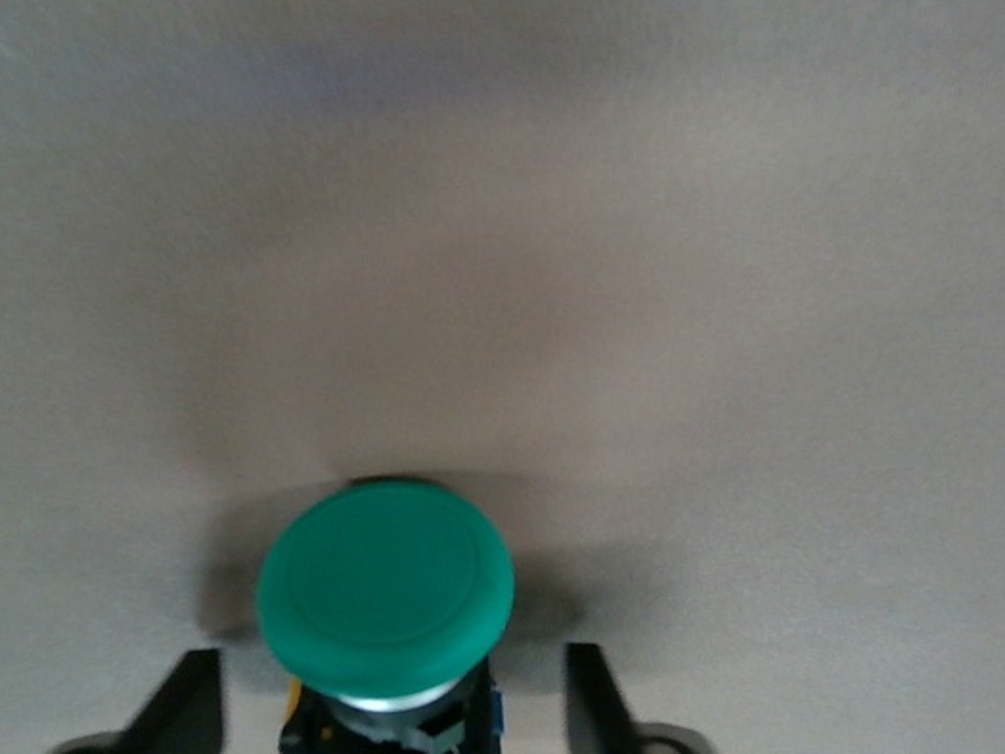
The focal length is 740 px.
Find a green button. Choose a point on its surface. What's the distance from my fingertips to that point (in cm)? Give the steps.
Where the fingertips would meet: at (395, 675), depth ≈ 16.4 cm
Green button: at (387, 586), depth ≈ 11.0 cm
Forward = object depth − fingertip depth = 11.0 − 16.4 = -5.4 cm
Right of the fingertips ≈ 0.2 cm
Down from the fingertips ≈ -3.4 cm
Distance = √(forward² + right² + down²) = √((-5.4)² + 0.2² + (-3.4)²) = 6.4 cm
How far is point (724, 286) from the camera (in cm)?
10.6
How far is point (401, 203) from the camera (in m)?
0.099
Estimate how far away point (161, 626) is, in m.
0.145
